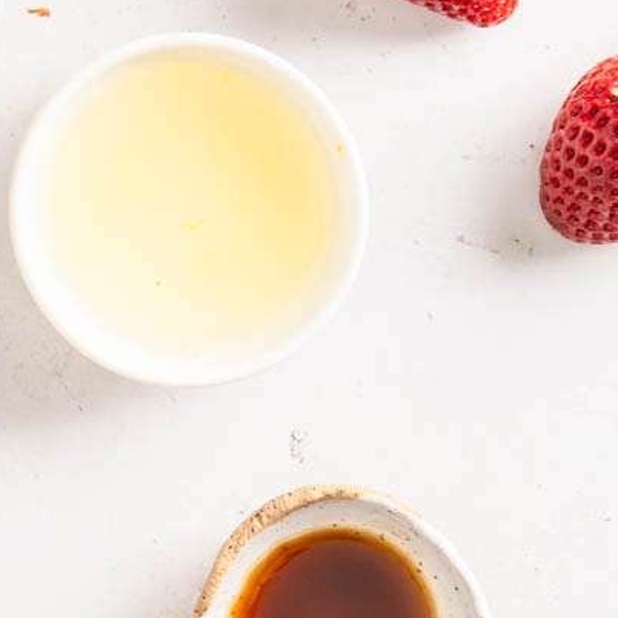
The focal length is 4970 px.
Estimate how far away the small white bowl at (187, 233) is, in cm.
111.9
